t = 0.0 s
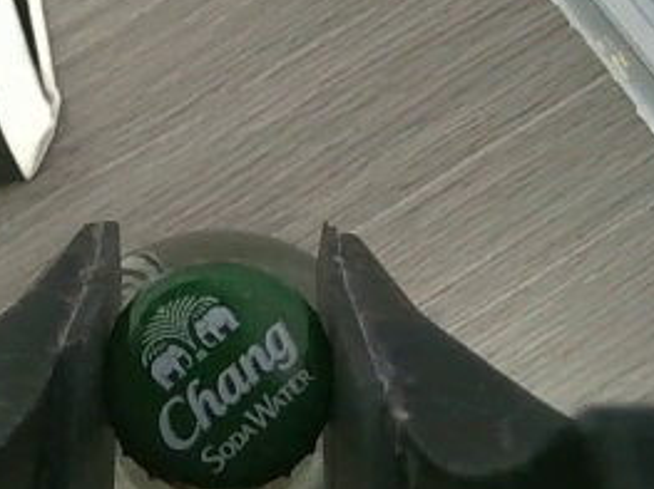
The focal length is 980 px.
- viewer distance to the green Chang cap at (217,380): 10.5 centimeters
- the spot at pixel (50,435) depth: 7.3 centimeters
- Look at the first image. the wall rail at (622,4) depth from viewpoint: 31.4 centimeters
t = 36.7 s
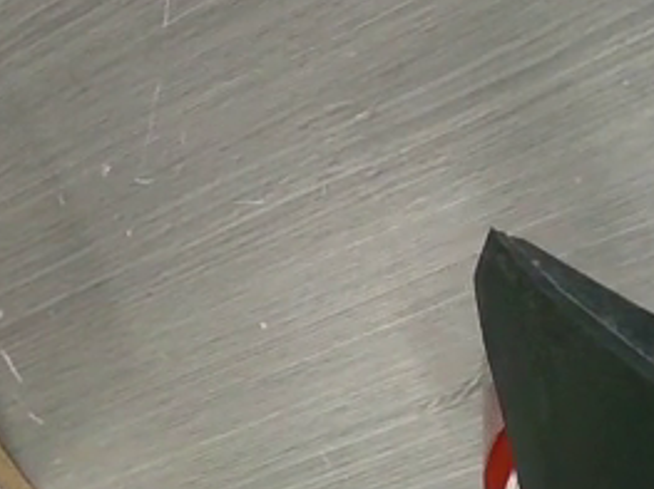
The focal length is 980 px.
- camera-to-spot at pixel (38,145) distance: 42.4 centimeters
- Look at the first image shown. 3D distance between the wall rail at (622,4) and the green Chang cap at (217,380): 25.1 centimeters
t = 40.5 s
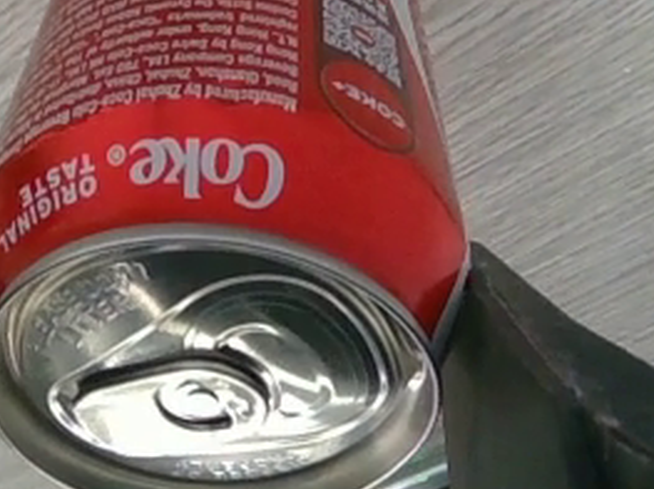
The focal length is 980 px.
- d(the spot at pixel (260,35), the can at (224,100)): 1.3 centimeters
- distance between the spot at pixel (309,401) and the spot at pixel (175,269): 2.7 centimeters
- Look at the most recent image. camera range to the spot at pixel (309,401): 12.4 centimeters
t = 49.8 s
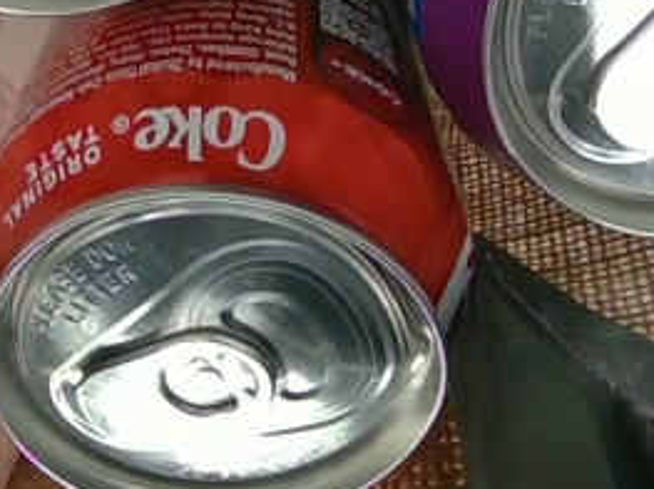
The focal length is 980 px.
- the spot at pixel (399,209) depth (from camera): 10.8 centimeters
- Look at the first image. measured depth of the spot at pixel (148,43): 29.8 centimeters
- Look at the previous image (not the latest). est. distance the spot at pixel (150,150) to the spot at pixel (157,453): 4.2 centimeters
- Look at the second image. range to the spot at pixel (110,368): 43.9 centimeters
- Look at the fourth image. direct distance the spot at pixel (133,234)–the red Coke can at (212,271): 0.9 centimeters
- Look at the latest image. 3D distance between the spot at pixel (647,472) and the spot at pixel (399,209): 4.0 centimeters
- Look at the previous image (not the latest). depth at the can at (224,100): 11.4 centimeters
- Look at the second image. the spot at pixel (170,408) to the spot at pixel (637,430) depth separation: 34.1 centimeters
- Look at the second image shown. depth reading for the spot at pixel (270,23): 39.8 centimeters
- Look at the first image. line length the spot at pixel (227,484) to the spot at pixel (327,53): 20.8 centimeters
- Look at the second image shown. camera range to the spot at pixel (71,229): 42.9 centimeters
